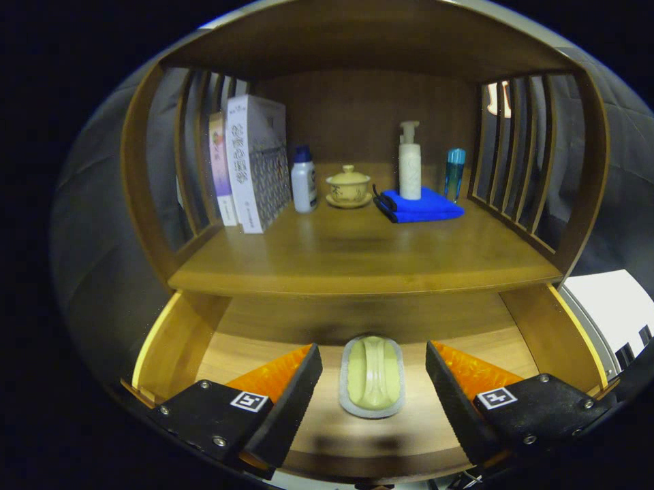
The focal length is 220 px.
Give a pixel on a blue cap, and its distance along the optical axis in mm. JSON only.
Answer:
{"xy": [303, 154], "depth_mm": 344}

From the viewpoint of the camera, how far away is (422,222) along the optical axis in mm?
335

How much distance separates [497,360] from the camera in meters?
0.192

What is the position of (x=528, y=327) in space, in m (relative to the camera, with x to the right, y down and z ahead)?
(0.282, 0.138, 0.200)

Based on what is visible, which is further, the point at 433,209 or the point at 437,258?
the point at 433,209

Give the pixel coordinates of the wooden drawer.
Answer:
(176, 341)

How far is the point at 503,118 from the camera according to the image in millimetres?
247

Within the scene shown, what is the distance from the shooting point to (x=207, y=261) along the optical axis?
0.924 ft

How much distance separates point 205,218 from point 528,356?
22.05 inches

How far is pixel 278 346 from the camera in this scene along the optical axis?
28.1cm

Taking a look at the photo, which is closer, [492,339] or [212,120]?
[492,339]

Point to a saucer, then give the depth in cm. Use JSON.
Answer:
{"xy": [349, 204], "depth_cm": 39.2}

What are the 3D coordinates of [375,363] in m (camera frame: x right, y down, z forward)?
(0.046, 0.146, 0.204)

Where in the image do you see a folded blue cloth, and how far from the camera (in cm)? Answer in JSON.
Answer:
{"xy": [422, 205], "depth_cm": 34.5}

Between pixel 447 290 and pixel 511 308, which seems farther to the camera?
pixel 511 308

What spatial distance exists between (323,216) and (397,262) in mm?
182

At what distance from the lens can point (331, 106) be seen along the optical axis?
1.279 feet

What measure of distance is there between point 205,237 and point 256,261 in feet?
0.443

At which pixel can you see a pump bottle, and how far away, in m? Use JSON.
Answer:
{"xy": [409, 162], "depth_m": 0.365}

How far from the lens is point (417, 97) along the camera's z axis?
1.148 ft

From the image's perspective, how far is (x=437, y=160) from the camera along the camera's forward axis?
42.5 cm

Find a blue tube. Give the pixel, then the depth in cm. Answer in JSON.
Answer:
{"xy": [454, 169], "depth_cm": 34.5}

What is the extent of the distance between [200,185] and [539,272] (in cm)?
51.1
